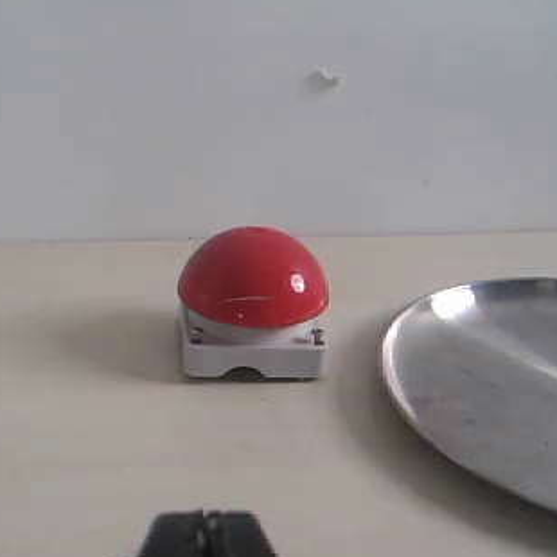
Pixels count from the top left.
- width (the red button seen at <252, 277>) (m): 0.088
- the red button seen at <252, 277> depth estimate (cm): 51.9
